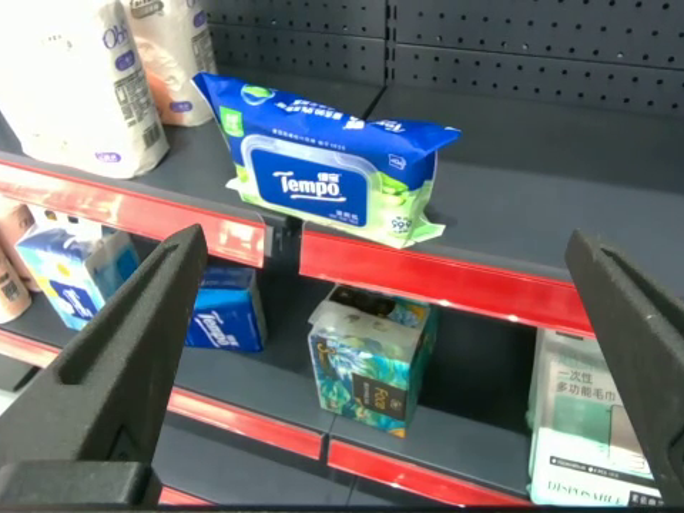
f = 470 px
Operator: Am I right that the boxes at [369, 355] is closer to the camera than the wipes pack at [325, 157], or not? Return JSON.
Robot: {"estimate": false}
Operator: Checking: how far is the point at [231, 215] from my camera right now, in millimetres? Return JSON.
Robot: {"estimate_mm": 458}
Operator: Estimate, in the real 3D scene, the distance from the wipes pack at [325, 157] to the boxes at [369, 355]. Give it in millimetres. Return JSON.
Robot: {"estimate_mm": 311}
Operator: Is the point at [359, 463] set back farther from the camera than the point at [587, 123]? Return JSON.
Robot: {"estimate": true}
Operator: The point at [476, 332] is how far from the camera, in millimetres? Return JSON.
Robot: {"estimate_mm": 809}
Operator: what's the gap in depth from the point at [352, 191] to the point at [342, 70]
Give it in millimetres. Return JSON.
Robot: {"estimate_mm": 271}
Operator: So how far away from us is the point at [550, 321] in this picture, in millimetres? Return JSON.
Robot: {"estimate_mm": 365}
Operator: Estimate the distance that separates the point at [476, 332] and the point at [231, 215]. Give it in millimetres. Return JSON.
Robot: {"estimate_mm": 518}
